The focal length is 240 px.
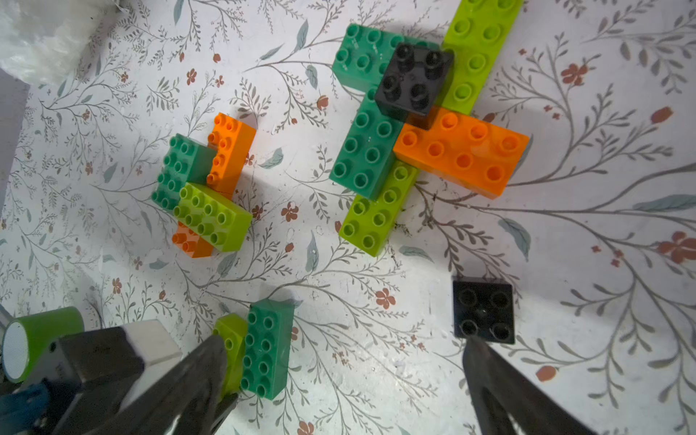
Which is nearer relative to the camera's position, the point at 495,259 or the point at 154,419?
the point at 154,419

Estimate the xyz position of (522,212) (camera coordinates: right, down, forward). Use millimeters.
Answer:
(114, 0, 157)

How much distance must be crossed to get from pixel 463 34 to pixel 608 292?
0.16 metres

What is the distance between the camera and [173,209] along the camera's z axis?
8.45 inches

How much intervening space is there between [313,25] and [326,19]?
0.01m

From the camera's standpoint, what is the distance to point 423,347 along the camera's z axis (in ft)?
0.56

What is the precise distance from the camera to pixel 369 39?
0.16m

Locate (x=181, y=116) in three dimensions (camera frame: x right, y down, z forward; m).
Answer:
(-0.187, -0.102, 0.277)

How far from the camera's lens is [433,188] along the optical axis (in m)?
0.18

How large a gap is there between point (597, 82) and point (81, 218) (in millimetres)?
556

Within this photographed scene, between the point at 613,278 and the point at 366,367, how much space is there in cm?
16.3

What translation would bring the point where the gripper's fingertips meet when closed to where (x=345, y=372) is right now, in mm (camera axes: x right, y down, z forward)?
(0, 66, 95)

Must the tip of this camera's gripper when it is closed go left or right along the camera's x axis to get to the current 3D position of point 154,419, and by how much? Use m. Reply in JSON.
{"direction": "left", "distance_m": 0.049}

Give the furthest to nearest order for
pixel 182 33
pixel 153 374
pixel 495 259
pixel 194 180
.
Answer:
pixel 182 33
pixel 194 180
pixel 495 259
pixel 153 374

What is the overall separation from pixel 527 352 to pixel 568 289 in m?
0.04

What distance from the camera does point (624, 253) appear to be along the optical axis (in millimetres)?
138

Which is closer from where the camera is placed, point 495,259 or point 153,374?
point 153,374

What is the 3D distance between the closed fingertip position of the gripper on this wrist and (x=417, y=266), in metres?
0.10

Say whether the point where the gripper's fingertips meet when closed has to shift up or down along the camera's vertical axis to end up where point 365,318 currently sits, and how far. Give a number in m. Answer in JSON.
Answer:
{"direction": "down", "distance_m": 0.026}

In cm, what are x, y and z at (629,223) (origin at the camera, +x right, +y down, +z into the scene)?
(16.2, 0.6, 13.8)

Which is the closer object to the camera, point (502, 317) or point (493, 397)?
point (493, 397)

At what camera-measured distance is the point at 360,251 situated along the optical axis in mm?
193

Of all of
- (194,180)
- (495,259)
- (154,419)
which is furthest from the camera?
(194,180)

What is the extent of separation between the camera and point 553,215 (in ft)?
0.49

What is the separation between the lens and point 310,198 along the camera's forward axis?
0.21 metres

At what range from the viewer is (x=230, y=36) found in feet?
0.85

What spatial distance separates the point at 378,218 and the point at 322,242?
59 mm
